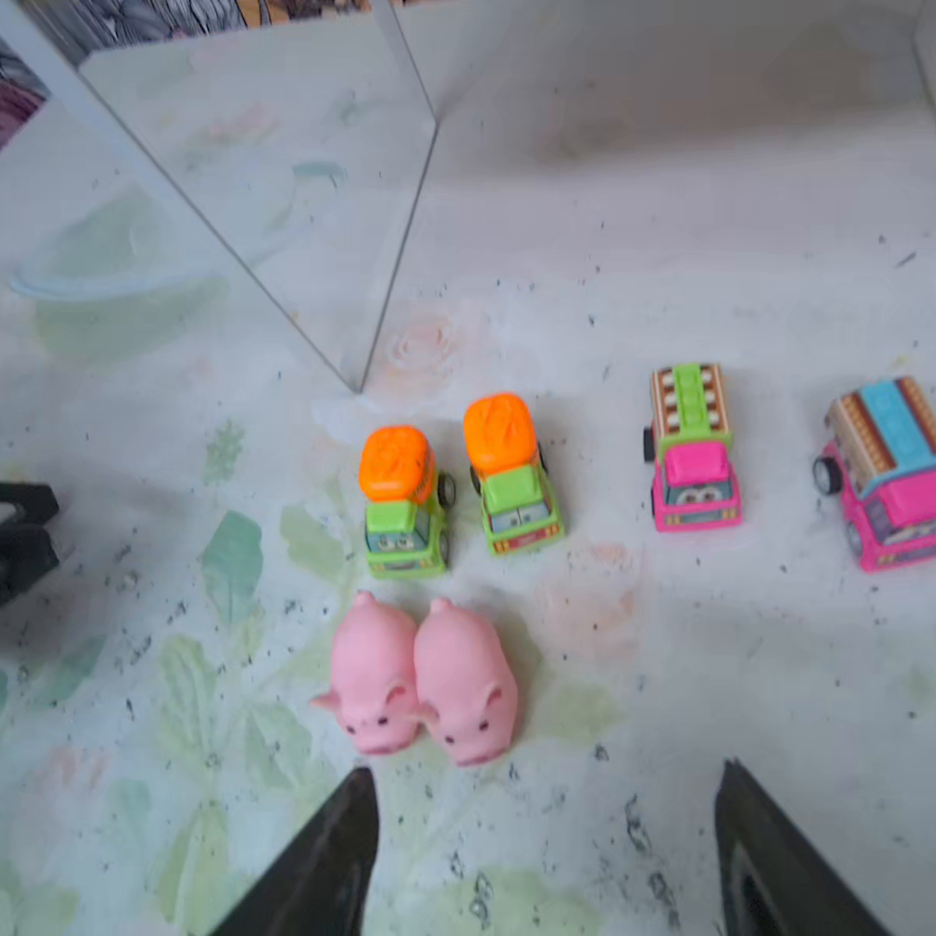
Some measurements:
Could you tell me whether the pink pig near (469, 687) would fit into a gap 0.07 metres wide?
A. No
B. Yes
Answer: B
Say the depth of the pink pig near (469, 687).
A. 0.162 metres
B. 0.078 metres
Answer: A
